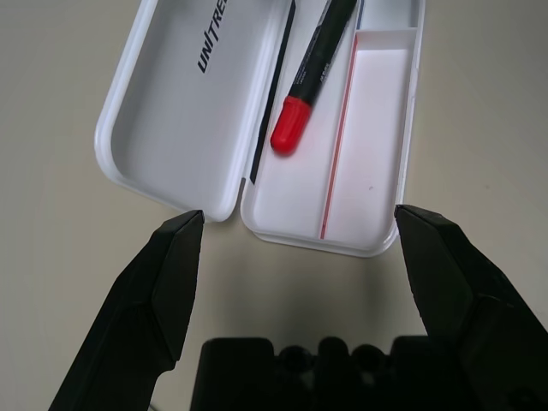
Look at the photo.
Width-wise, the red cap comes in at 0.016 m.
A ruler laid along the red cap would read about 0.035 m.
